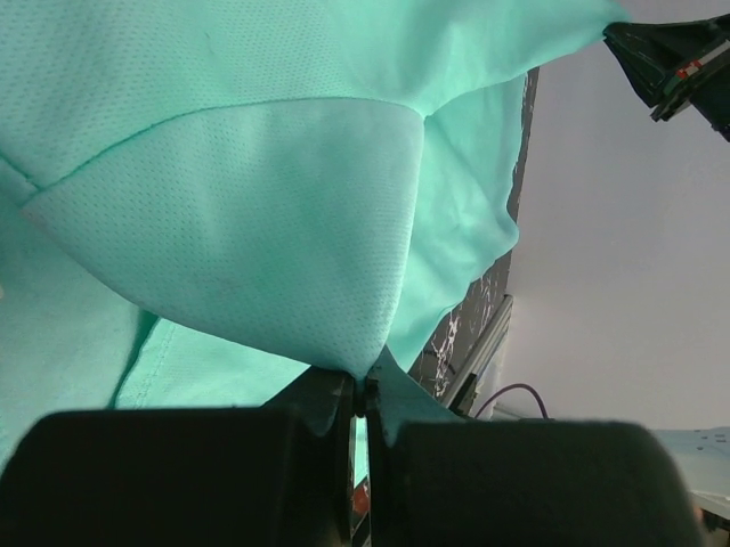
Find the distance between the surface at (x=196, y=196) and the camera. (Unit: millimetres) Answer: 137mm, roughly.
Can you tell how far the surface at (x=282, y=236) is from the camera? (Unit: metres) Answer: The depth is 0.139m.
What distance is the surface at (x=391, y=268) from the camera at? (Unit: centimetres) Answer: Looks like 13.3cm.
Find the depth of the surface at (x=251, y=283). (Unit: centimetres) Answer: I'd estimate 12.8cm.
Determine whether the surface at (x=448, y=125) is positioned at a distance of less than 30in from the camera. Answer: yes
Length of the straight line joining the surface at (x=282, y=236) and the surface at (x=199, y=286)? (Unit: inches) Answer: I get 1.1in.
